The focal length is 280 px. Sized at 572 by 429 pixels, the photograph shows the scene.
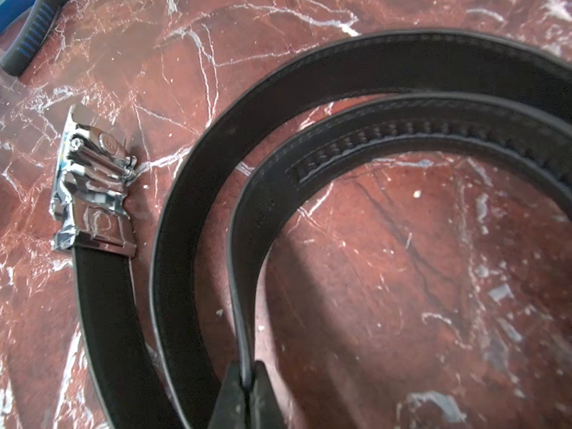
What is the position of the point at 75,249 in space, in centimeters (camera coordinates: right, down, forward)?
(-10.4, 1.6, 12.6)

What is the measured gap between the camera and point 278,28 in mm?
186

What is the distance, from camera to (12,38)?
11.17 inches

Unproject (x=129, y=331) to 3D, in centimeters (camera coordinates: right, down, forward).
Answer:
(-8.0, 5.6, 13.3)

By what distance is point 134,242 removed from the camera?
0.504 feet

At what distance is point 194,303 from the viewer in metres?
0.14

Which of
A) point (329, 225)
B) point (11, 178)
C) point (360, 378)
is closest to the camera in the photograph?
point (360, 378)

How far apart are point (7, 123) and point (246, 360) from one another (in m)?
0.32

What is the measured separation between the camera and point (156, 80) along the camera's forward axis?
0.20m

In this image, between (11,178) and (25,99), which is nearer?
(11,178)

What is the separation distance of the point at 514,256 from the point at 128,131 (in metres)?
0.22

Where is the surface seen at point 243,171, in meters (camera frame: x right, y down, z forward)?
(-0.024, -0.022, 0.156)

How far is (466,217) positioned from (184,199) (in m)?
0.12

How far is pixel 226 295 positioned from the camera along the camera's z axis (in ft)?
0.45

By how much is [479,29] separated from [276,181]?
12.2 centimetres

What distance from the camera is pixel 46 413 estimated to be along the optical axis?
0.14 m

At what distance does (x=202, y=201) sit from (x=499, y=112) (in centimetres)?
12.9

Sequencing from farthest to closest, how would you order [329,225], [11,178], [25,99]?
[25,99], [11,178], [329,225]

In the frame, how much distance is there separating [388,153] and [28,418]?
231 mm

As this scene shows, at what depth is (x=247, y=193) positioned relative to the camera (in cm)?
12.3

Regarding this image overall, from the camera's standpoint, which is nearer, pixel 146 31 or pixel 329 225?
pixel 329 225

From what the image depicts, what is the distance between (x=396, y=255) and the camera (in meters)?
0.13

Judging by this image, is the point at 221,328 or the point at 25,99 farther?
the point at 25,99
